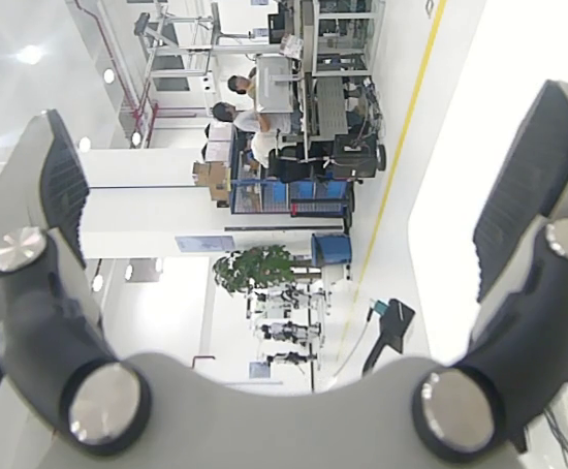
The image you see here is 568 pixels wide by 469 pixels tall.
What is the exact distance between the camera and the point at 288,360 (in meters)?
7.408

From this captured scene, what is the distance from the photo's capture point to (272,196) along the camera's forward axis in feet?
18.129

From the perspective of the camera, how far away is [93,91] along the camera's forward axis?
6.478 m

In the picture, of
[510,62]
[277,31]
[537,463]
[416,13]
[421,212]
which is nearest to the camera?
[510,62]

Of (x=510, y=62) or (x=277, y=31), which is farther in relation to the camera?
(x=277, y=31)

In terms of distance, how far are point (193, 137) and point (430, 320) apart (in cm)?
652.7

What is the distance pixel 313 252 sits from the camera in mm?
5987

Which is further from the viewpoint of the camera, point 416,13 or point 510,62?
point 416,13

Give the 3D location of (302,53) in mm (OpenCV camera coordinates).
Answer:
(173, -1730, 4158)

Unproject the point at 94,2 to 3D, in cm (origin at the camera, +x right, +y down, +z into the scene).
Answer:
(-276.0, -326.4, 592.8)

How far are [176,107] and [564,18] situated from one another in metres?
7.005

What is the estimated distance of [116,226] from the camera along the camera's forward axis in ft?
19.038

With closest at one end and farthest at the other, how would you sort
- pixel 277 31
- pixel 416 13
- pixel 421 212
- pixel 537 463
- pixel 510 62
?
pixel 510 62 < pixel 537 463 < pixel 421 212 < pixel 416 13 < pixel 277 31

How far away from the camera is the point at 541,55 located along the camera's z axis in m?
0.429

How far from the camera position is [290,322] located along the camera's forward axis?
7.178m

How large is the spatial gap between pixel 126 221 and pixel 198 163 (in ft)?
3.728

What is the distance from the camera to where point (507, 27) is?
0.488 m

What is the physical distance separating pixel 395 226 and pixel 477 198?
134.23 inches

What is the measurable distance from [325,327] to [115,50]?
16.815ft

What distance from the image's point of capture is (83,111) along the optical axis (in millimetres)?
6395

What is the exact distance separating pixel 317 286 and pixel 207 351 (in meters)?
1.977

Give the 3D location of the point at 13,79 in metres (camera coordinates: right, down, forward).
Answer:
(-3.146, -1.771, 5.034)
